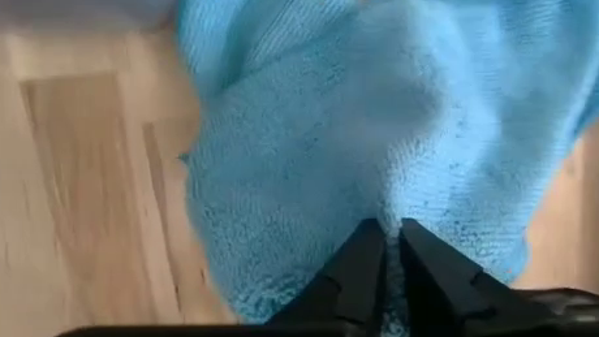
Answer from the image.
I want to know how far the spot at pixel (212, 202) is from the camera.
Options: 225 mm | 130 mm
130 mm
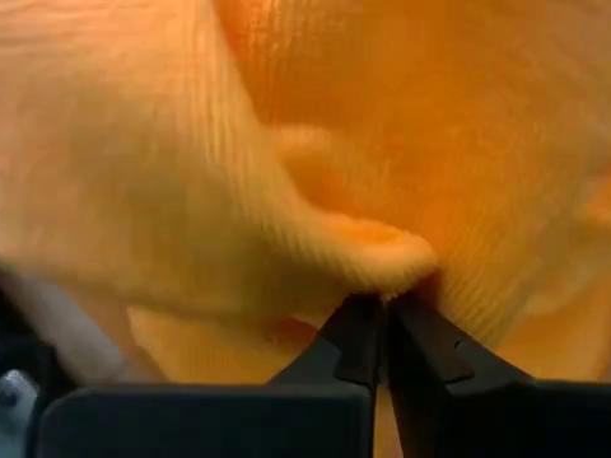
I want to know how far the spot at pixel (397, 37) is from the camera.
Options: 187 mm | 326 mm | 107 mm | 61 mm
107 mm
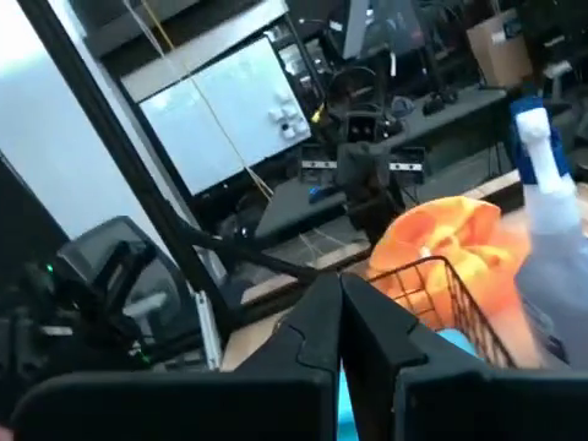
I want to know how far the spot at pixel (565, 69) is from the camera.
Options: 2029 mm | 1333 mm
2029 mm
